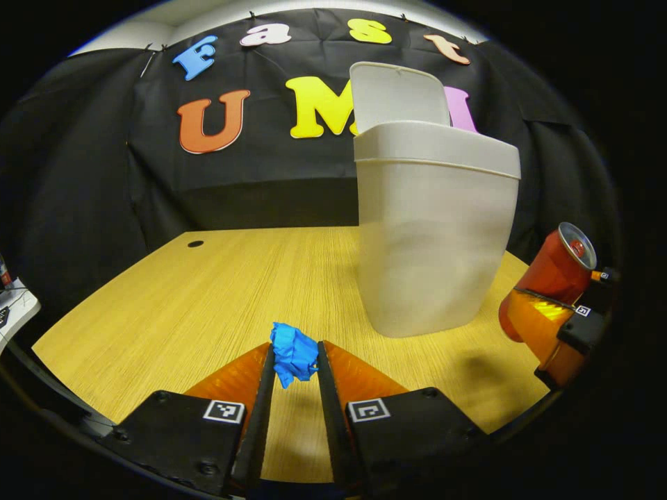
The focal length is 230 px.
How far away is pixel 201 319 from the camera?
293 millimetres

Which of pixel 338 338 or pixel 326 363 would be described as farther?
pixel 338 338

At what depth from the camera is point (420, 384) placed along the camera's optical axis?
0.200m

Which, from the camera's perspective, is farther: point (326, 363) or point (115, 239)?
point (115, 239)

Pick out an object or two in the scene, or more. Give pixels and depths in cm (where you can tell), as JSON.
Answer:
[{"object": "wooden desk", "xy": [217, 292], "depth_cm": 36.6}, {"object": "crumpled blue paper", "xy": [293, 353], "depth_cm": 11.8}, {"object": "white bin", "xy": [433, 229], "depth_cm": 19.1}, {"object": "can", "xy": [547, 275]}]

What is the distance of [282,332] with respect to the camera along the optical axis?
136mm

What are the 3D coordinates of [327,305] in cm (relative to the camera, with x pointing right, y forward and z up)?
(-0.8, 34.6, -10.2)

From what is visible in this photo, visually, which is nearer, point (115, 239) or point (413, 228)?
point (413, 228)

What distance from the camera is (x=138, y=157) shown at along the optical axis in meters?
0.534

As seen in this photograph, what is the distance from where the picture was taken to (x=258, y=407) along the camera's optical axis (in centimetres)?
6.1

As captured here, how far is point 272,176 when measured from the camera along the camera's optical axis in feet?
2.086

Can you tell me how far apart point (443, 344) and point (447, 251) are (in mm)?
160

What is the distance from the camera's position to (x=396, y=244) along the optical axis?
0.204 metres

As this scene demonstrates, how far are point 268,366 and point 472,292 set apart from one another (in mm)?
260

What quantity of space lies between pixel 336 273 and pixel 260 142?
51.9cm

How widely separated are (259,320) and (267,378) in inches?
9.48

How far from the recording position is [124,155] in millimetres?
497

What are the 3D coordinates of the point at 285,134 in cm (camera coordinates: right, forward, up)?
(-13.3, 59.5, 41.2)
